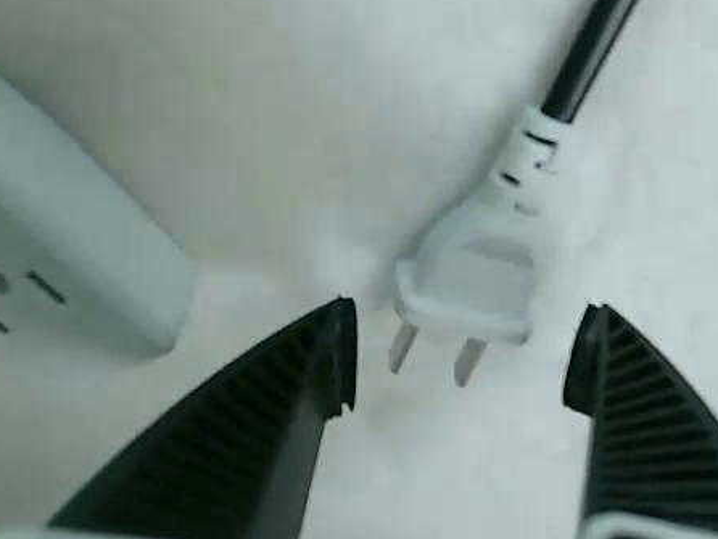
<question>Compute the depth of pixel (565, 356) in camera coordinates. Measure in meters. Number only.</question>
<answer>0.146</answer>
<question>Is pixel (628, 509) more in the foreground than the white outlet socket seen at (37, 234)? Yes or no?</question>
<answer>yes</answer>
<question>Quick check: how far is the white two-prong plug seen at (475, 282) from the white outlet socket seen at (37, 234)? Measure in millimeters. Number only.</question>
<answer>73</answer>
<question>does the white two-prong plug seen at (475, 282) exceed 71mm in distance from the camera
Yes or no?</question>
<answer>yes</answer>
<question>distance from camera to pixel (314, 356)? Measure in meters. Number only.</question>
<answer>0.116</answer>
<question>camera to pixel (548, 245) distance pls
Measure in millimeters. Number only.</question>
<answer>126</answer>
